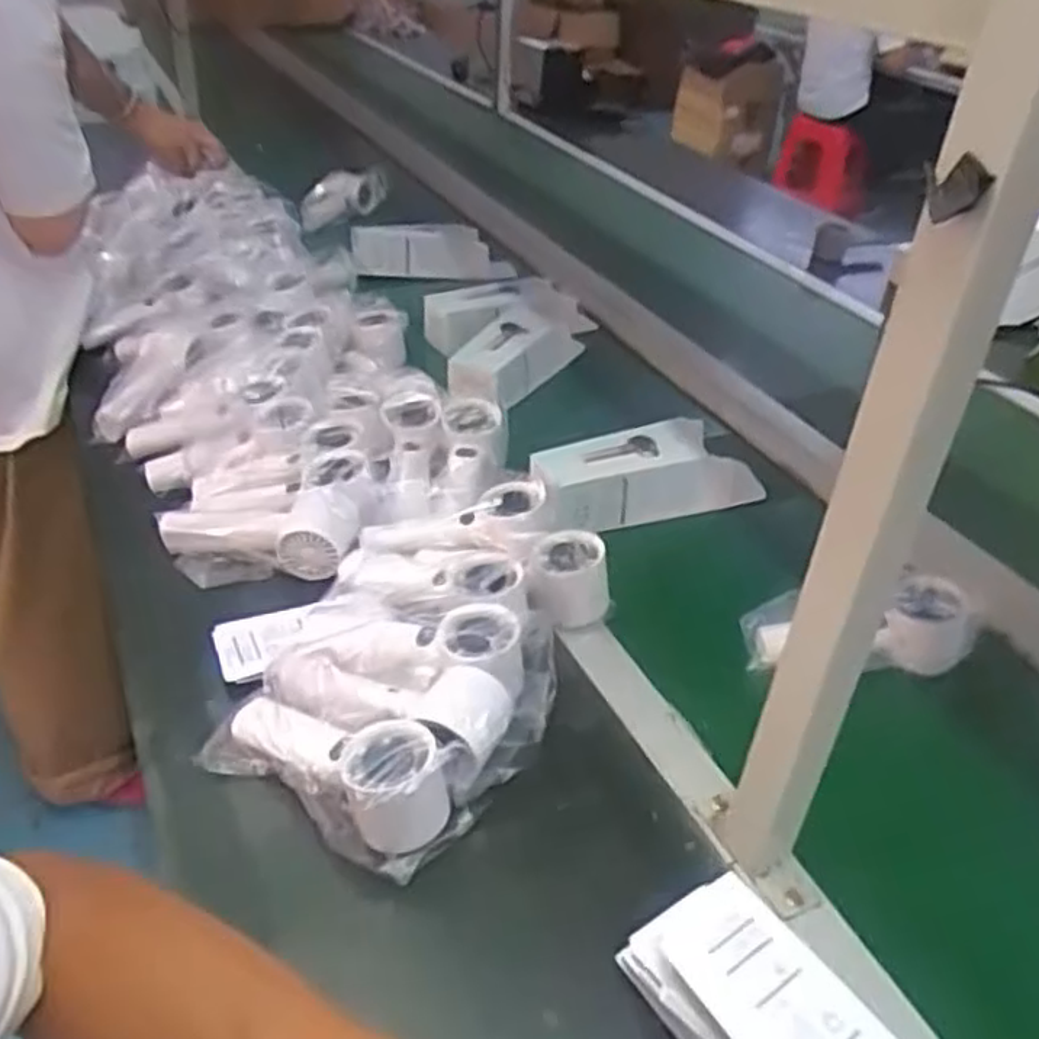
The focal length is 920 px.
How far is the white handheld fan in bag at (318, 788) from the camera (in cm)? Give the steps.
Endpoints: (220, 722), (433, 855)
Physical size ≈ 15.6 cm
Size in the image = √((433 - 220)² + (855 - 722)²) = 251 px
Depth = focal length × physical size / size in the image = 920 × 15.6 / 251 = 57.2 cm
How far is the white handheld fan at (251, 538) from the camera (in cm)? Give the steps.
Endpoints: (161, 540), (370, 505)
Physical size ≈ 17.5 cm
Size in the image = √((370 - 161)² + (540 - 505)²) = 212 px
Depth = focal length × physical size / size in the image = 920 × 17.5 / 212 = 75.9 cm
